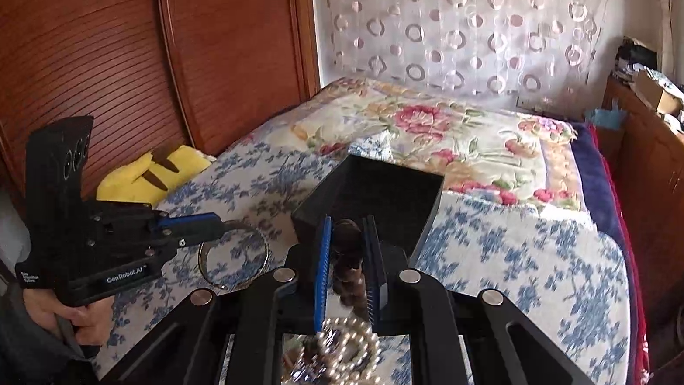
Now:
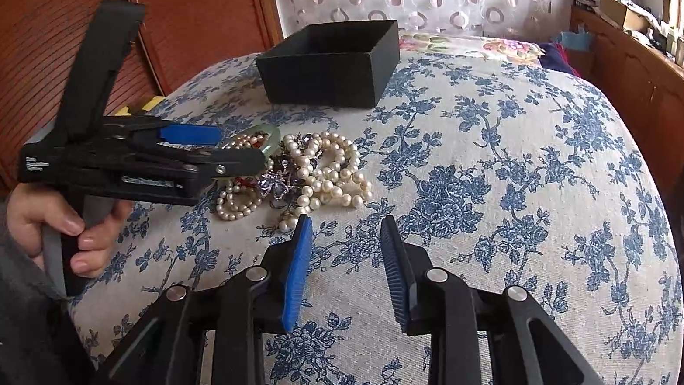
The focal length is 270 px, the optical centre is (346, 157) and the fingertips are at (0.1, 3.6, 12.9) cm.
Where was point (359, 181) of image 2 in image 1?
[375, 383]
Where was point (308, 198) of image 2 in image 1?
out of view
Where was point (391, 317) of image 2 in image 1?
out of view
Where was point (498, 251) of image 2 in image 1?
out of view
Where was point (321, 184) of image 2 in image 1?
[344, 383]
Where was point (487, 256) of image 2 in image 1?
out of view
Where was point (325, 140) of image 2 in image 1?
[351, 333]
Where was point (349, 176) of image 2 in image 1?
[368, 378]
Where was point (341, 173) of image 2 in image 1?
[362, 374]
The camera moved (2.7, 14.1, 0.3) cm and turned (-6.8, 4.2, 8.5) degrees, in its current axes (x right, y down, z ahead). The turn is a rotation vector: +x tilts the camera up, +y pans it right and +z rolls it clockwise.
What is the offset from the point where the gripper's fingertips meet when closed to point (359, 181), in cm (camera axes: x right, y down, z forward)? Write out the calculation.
Same point in image 1: (375, 383)
Lens distortion: too large to triangulate
Depth ≈ 17.8 cm
Right of the camera = (x − centre x) × depth ÷ focal length = (359 − 346) × 17.8 ÷ 270 = 0.9 cm
Down from the camera = (y − centre y) × depth ÷ focal length = (181 − 157) × 17.8 ÷ 270 = 1.6 cm
From the fingertips = (right, down, depth) − fingertips = (0.9, 1.6, 17.8) − (0.1, 3.6, 12.9) = (0.8, -2.0, 4.9) cm
Is that point where the fingertips would close? no
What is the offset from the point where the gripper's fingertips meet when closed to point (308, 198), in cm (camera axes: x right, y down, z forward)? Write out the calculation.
Same point in image 1: out of view, so can't triangulate
Depth ≈ 16.7 cm
Right of the camera = (x − centre x) × depth ÷ focal length = (308 − 346) × 16.7 ÷ 270 = -2.4 cm
Down from the camera = (y − centre y) × depth ÷ focal length = (198 − 157) × 16.7 ÷ 270 = 2.5 cm
From the fingertips = (right, down, depth) − fingertips = (-2.4, 2.5, 16.7) − (0.1, 3.6, 12.9) = (-2.5, -1.1, 3.8) cm
Is that point where the fingertips would close? no
